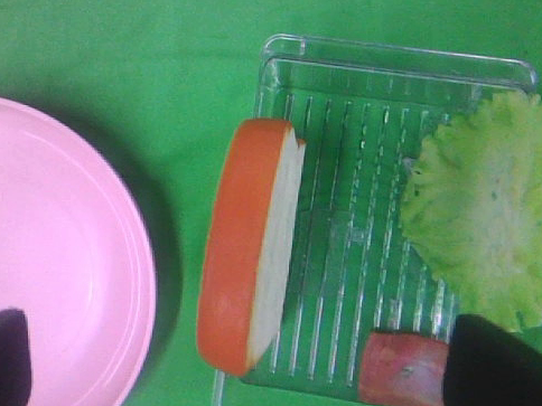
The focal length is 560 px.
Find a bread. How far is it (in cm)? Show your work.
Pixel: (252, 239)
Opposite edges: (231, 374), (266, 119)
Apparent size = sqrt((266 - 231)^2 + (374 - 119)^2) = 257 px
Real size: about 9.6 cm
Distance = focal length * real size / apparent size = 560 * 9.6 / 257 = 20.9 cm
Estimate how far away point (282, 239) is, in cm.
23.4
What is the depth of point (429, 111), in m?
0.320
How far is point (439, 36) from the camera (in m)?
0.319
